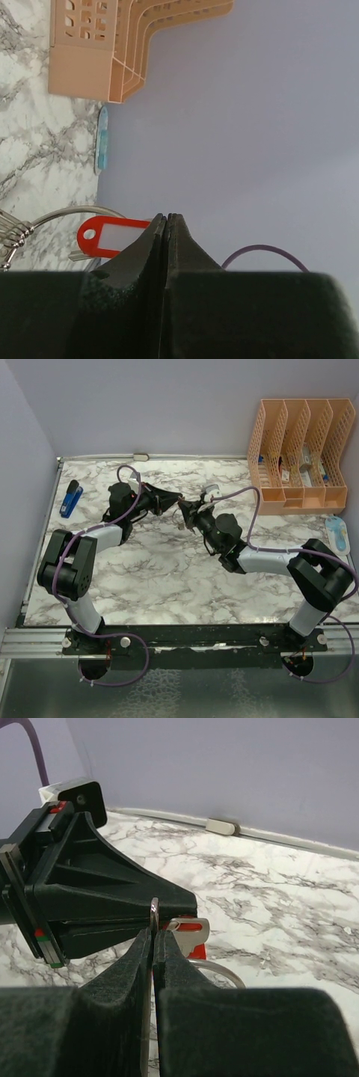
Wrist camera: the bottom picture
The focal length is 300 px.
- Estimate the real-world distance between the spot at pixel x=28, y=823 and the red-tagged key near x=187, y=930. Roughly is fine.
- 116mm
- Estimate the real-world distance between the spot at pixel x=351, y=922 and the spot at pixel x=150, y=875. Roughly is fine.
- 319mm
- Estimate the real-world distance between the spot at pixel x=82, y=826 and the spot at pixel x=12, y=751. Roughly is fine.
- 498mm
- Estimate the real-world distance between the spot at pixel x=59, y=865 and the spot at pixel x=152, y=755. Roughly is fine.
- 508mm
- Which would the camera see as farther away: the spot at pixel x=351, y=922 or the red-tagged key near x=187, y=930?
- The spot at pixel x=351, y=922
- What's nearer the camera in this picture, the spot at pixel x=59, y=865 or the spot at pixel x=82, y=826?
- The spot at pixel x=59, y=865
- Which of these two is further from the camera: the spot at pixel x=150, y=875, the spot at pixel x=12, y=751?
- The spot at pixel x=12, y=751
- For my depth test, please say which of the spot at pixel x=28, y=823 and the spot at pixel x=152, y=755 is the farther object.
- The spot at pixel x=152, y=755
